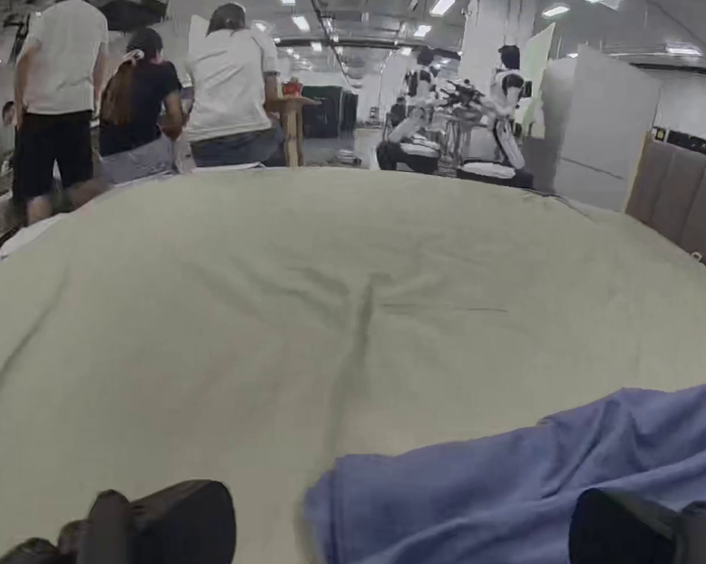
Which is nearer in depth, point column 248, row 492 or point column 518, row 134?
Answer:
Point column 248, row 492
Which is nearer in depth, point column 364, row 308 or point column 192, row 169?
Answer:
Point column 364, row 308
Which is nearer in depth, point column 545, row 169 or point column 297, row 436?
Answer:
Point column 297, row 436
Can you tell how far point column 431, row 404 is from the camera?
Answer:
20.3 cm
